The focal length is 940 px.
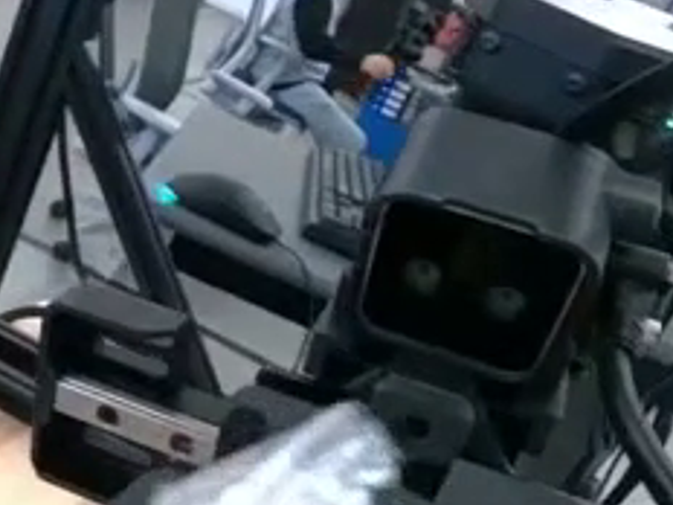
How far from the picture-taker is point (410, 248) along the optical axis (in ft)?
0.684

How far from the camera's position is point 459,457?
206 millimetres

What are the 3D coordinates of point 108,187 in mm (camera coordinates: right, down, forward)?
(-140, -40, 568)

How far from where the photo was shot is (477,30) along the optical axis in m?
0.252

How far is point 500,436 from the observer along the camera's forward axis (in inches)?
8.69

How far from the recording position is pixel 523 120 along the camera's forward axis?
0.251 m

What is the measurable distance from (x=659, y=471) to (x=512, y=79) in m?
0.101

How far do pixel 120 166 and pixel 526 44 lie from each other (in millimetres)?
364

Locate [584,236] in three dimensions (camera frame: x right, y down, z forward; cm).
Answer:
(4.9, -0.3, 20.5)

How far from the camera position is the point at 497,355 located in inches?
8.48

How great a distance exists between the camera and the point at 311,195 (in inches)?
45.26

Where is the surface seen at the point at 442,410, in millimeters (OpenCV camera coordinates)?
(22, 35, 210)

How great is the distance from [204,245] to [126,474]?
696 mm

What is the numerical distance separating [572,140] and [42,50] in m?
0.375

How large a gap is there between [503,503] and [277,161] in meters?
1.130

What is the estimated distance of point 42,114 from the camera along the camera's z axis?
21.59 inches

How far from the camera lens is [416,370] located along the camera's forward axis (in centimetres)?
21.9

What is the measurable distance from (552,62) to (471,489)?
111 millimetres
